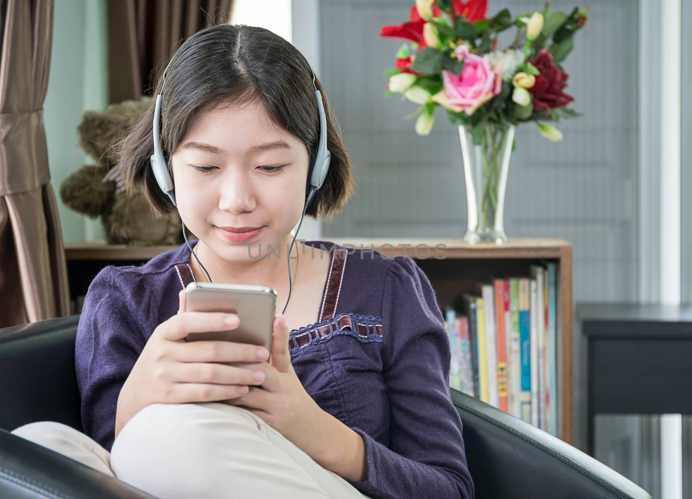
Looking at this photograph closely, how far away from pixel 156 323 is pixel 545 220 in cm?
167

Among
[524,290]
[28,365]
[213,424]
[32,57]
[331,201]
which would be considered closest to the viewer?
[213,424]

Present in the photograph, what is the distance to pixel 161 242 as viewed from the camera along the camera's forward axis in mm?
1628

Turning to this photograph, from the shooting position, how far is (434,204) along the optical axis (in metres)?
2.27

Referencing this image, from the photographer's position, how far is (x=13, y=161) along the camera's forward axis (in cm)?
126

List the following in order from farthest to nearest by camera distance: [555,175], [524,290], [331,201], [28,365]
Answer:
[555,175] > [524,290] > [331,201] > [28,365]

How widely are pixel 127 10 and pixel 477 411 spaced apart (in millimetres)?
1595

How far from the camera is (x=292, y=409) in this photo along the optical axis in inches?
26.9

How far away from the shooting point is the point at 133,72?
193 centimetres

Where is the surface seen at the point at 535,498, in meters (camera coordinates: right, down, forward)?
(0.24, 0.31, 0.84)

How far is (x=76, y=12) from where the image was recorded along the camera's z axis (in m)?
1.96

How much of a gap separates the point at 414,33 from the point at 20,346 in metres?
1.11

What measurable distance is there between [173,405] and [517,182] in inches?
71.9

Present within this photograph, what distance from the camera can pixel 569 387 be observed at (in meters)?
1.54

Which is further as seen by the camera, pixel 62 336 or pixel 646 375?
pixel 646 375

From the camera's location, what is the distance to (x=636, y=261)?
2.24 metres

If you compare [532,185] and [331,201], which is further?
[532,185]

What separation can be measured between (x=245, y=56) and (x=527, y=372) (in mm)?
1112

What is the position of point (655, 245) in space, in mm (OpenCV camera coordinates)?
(1004, -14, 2154)

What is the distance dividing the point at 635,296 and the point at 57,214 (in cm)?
181

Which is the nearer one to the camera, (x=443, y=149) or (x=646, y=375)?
(x=646, y=375)

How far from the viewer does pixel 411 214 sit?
2.28m

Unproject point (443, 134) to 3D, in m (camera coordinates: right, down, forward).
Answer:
(0.33, -0.39, 2.25)
